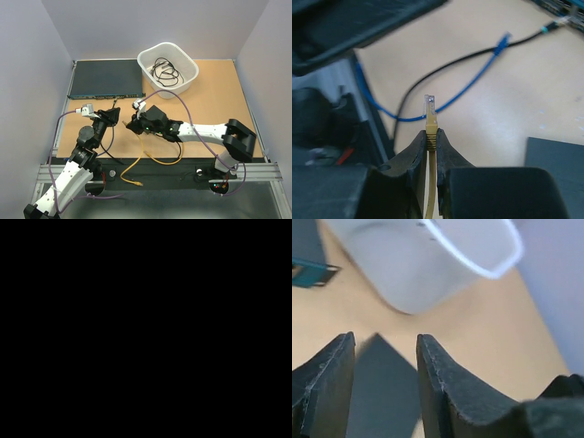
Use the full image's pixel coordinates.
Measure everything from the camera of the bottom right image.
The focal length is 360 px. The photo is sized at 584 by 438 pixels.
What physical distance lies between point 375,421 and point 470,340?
289 millimetres

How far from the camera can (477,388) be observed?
0.090 m

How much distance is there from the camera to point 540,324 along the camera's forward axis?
88.2cm

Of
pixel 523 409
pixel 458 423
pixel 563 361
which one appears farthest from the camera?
pixel 563 361

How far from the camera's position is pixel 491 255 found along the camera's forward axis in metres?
0.614

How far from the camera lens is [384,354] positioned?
1.390 ft

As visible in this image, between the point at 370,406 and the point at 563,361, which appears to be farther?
the point at 563,361

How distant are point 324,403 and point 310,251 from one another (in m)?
0.331

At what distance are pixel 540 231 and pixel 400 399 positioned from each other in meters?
0.737

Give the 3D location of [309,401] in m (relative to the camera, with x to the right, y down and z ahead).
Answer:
(-0.031, 0.017, 0.084)

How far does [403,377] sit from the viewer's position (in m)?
0.429

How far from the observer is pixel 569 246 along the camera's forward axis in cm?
92.2

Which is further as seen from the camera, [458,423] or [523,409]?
[458,423]

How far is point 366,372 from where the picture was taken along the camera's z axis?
390mm

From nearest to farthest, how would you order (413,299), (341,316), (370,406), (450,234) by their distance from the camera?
(370,406)
(341,316)
(413,299)
(450,234)

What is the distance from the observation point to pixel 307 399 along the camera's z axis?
0.083m

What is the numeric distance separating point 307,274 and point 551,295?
697 millimetres

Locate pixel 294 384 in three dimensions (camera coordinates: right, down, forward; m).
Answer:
(-0.036, 0.014, 0.089)

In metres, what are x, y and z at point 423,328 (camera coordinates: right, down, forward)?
(-0.022, -0.001, 0.547)

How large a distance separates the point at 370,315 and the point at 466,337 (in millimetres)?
200

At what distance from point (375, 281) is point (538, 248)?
0.620 meters

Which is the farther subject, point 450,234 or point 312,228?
point 450,234

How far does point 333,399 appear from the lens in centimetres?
11.2
